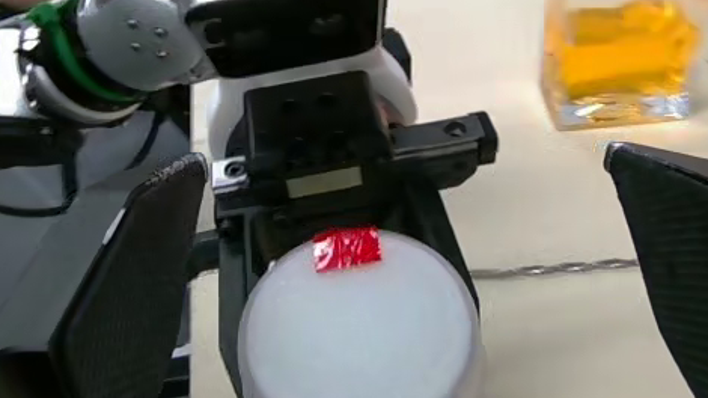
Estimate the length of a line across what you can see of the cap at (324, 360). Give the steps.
Actual span: about 3.9 cm
Opposite edges: (238, 360), (481, 360)
Span in pixels = 481 - 238 = 243 px
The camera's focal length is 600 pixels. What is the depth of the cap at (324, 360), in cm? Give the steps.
Distance = focal length * actual span / span in pixels = 600 * 3.9 / 243 = 9.6 cm
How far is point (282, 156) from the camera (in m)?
0.139
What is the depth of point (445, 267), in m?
0.102
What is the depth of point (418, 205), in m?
0.148
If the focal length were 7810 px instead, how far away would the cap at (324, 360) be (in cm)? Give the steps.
Distance = focal length * actual span / span in pixels = 7810 * 3.9 / 243 = 125.3 cm
